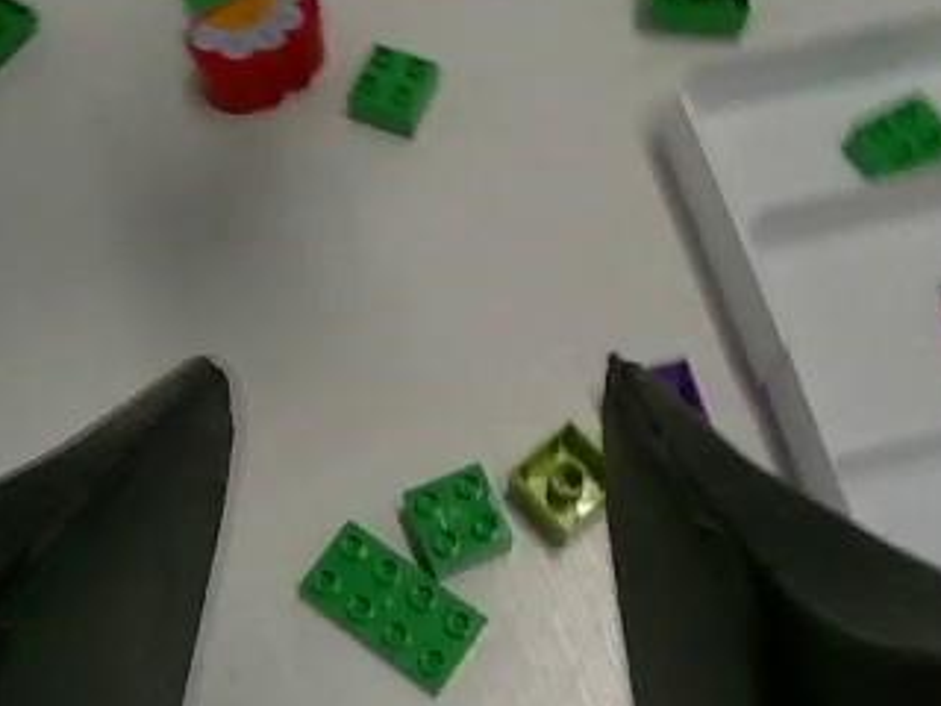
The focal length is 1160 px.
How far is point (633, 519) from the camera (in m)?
0.127
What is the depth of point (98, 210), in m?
0.491
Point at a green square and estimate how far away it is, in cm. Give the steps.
Pixel: (454, 522)
Edges: (437, 482), (472, 563)
Span in the image = sqrt((472 - 437)^2 + (563 - 482)^2) = 88 px
Real span: about 3.1 cm
Distance from the camera = focal length * real span / span in the image = 1160 * 3.1 / 88 = 40.9 cm
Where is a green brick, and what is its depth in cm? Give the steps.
Pixel: (363, 580)
Edges: (325, 555), (464, 659)
Span in the image = sqrt((464 - 325)^2 + (659 - 555)^2) = 174 px
Real span: about 6.2 cm
Distance from the camera = focal length * real span / span in the image = 1160 * 6.2 / 174 = 41.3 cm
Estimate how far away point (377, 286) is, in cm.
47.6
